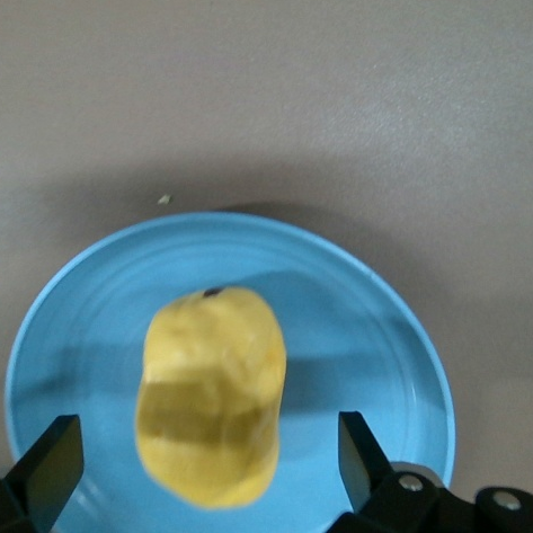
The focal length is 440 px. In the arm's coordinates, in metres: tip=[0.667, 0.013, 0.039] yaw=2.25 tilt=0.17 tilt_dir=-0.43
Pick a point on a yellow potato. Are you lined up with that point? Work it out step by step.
Yellow potato: pixel (215, 355)
Going straight down, the gripper lands at: (210, 423)
Gap right in the image ≈ 0.002 m
Gap up in the image ≈ 0.026 m
Image right, in the arm's axes = (cos(yaw), sin(yaw)) = (cos(2.25), sin(2.25)) = (-0.628, 0.778)
Image up, in the arm's axes = (-sin(yaw), cos(yaw)) = (-0.778, -0.628)
Move = gap right · image right + gap up · image up = 0.002 · (-0.628, 0.778) + 0.026 · (-0.778, -0.628) = (-0.021, -0.015) m
Goal = tip + move = (0.667, 0.013) + (-0.021, -0.015) = (0.646, -0.002) m
Length of the move = √((-0.021)² + (-0.015)²) = 0.026 m
Lined up (within 0.02 m)? 0.026 ≥ 0.02, so no
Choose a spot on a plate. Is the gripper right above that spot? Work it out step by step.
Plate: pixel (361, 352)
Going straight down, the gripper lands at: (210, 423)
Gap right in the image ≈ 0.060 m
Gap up in the image ≈ 0.015 m
Image right, in the arm's axes = (cos(yaw), sin(yaw)) = (cos(2.25), sin(2.25)) = (-0.628, 0.778)
Image up, in the arm's axes = (-sin(yaw), cos(yaw)) = (-0.778, -0.628)
Move = gap right · image right + gap up · image up = 0.060 · (-0.628, 0.778) + 0.015 · (-0.778, -0.628) = (-0.049, 0.037) m
Goal = tip + move = (0.667, 0.013) + (-0.049, 0.037) = (0.618, 0.050) m
Length of the move = √((-0.049)² + 0.037²) = 0.061 m
Lined up (within 0.02 m)? 0.061 ≥ 0.02, so no
